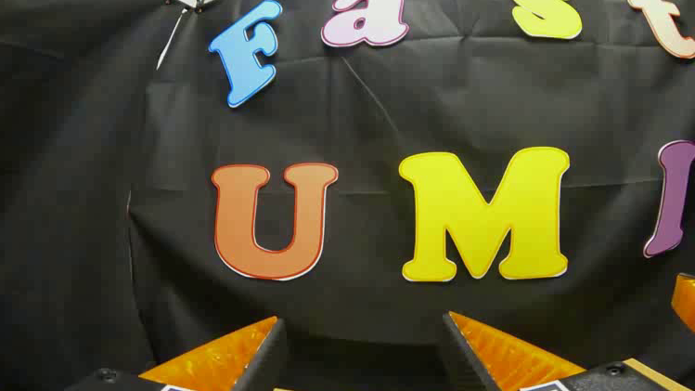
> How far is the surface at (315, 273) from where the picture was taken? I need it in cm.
57.0 cm
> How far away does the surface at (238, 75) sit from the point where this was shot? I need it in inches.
27.3 in
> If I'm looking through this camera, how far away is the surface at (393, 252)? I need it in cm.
55.8 cm
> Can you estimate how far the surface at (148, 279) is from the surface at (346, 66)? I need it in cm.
76.5 cm
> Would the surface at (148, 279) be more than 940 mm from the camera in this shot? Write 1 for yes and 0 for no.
0
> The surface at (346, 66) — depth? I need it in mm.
633 mm
